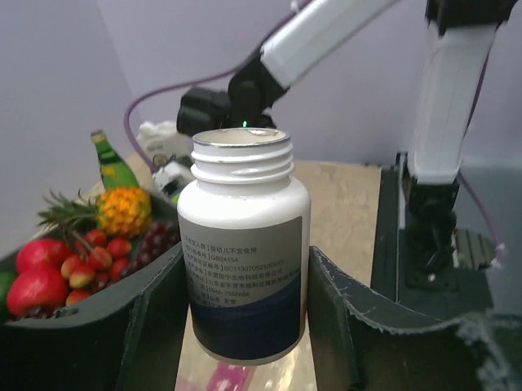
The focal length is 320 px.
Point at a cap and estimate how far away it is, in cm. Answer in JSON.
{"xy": [99, 136], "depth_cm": 61.7}
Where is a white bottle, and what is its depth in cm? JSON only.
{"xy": [243, 211], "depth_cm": 10.1}
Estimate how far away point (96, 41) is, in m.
0.78
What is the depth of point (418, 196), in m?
0.45
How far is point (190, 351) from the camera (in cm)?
44.2
